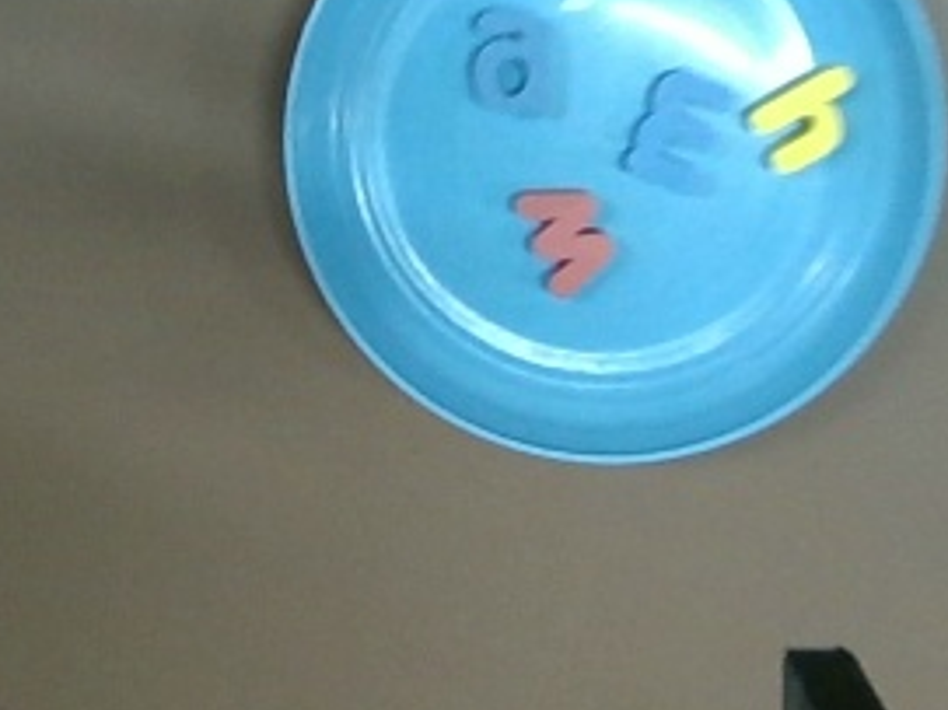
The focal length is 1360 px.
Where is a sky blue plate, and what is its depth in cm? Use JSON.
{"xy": [613, 127], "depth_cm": 42.4}
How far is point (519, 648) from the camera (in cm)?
45.7
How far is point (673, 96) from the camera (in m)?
0.420
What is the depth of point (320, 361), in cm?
44.5
